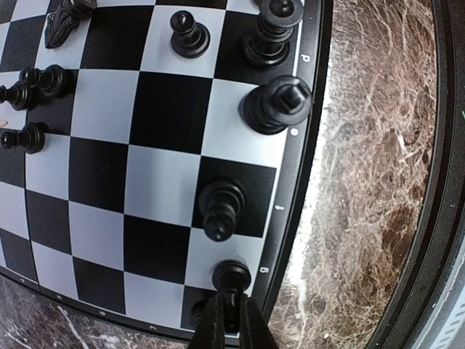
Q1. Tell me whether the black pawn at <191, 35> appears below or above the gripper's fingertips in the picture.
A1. above

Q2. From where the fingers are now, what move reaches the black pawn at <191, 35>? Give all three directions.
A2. left 1.5 cm, then up 10.0 cm, then forward 3.0 cm

